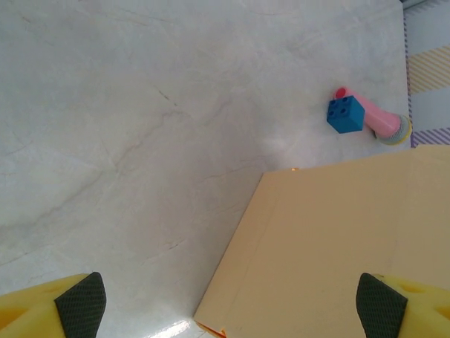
Would taping a card over the left half of the image leave the pink toy microphone mostly uncovered?
[A] yes
[B] no
Answer: A
Is the statement 'the pink toy microphone is to the right of the gripper, as the camera sees it' false or true?
[A] true
[B] false
Answer: A
